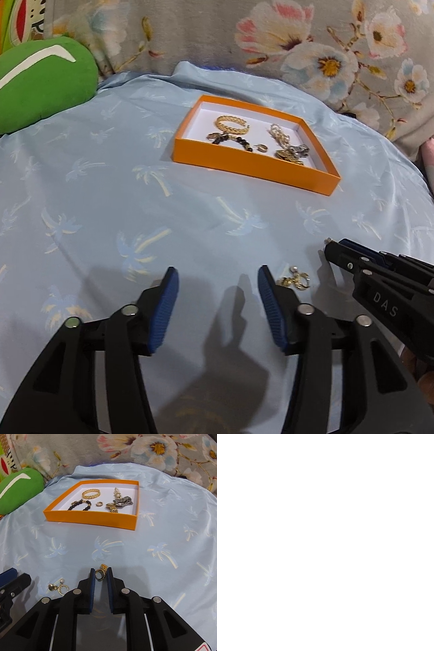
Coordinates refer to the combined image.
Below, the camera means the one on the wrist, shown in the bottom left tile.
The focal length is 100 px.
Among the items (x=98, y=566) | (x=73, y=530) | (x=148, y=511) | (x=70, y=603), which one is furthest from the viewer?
(x=148, y=511)

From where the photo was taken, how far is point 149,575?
124mm

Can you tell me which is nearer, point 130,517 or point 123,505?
point 130,517

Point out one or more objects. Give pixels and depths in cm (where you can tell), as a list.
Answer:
- orange box [91,517]: 18.2 cm
- green cushion [17,491]
- gold ring [101,573]

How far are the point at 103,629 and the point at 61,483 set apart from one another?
0.522m

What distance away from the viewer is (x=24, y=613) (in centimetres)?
8.3

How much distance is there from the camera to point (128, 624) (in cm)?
4.9

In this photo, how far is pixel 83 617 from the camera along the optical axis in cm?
9.2

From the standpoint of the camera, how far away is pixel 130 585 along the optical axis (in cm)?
11.7

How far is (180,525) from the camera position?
0.590 feet

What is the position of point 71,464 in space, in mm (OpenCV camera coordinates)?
(-179, -401, 390)

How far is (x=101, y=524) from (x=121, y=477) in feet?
0.841

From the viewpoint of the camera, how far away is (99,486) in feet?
1.065

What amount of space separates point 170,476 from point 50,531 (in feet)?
1.578

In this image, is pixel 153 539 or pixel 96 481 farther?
pixel 96 481

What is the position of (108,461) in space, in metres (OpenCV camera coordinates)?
(0.009, -0.379, 0.378)

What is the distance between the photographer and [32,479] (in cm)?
36.8

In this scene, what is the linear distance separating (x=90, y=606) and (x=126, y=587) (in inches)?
2.41
